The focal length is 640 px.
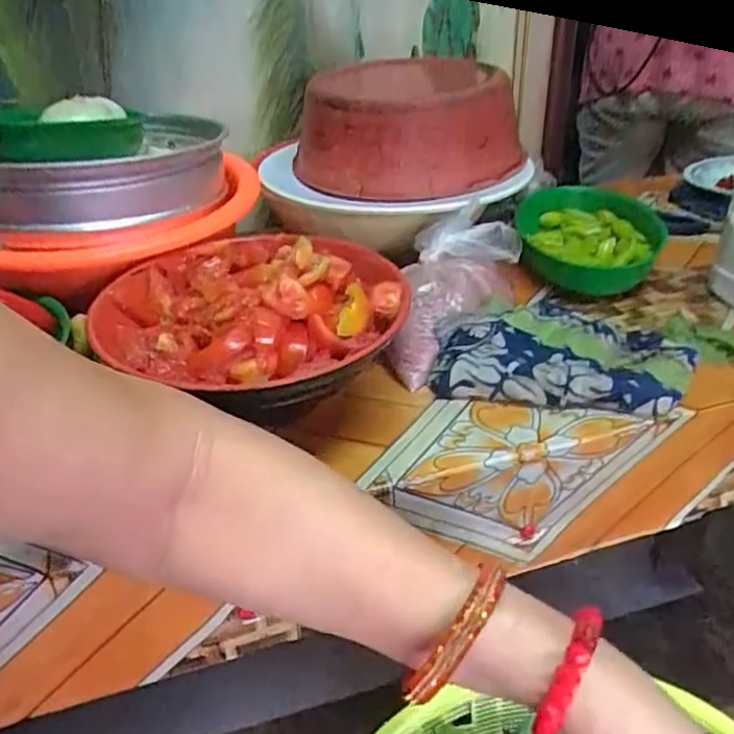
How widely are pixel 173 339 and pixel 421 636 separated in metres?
0.234

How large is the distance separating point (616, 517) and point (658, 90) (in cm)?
100.9

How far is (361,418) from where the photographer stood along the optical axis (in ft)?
1.362

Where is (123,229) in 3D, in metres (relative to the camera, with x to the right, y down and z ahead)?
(-0.169, -0.095, 0.444)

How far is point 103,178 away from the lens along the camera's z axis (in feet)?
1.415

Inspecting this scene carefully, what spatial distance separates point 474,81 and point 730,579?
1056 millimetres

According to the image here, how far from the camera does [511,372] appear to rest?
43.6 cm

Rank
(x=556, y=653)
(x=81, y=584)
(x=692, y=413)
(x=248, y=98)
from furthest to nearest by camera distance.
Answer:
(x=248, y=98) → (x=692, y=413) → (x=81, y=584) → (x=556, y=653)

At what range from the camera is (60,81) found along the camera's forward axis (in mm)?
613

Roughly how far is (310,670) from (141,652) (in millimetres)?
668

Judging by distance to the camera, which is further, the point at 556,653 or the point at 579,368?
the point at 579,368

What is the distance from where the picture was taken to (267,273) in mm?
407

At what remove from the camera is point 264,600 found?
0.290 meters

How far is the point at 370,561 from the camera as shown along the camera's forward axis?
0.895 ft

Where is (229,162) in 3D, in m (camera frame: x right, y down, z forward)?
(-0.130, -0.194, 0.605)

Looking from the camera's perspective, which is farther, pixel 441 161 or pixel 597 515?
pixel 441 161

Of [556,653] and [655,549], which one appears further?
[655,549]

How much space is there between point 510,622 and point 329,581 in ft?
0.254

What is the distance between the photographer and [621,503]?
1.431ft

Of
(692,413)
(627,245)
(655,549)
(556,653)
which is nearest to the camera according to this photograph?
(556,653)

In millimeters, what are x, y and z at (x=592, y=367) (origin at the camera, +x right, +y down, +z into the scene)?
(151, 0, 427)

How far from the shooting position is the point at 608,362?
0.441 metres

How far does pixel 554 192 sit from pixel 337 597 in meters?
0.561
